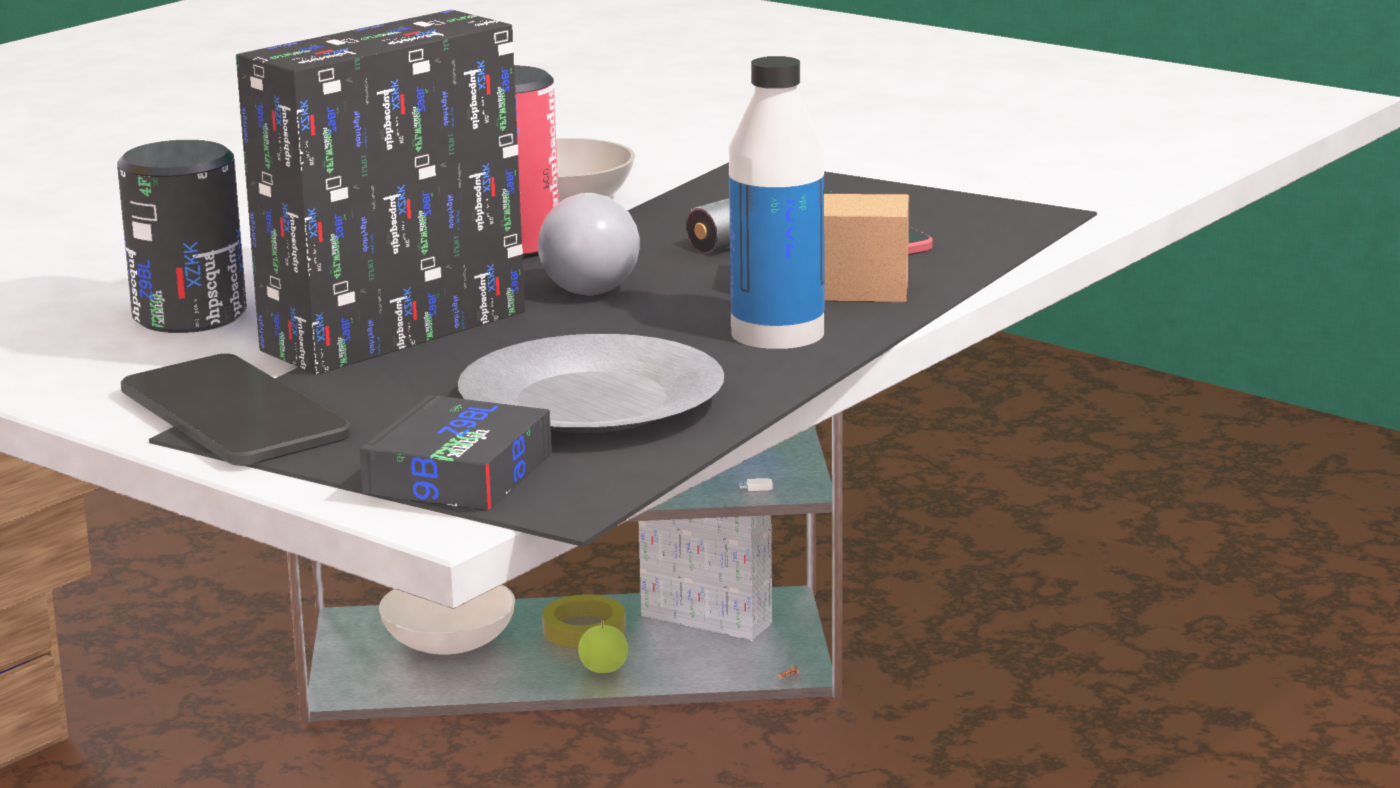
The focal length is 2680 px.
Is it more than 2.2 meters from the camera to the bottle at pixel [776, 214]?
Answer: nope
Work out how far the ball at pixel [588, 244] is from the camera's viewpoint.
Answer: 1.73 meters
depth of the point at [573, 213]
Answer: 1.73 meters
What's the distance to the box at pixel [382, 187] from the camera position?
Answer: 1.63 meters
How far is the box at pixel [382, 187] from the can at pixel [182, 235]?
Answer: 0.15 meters
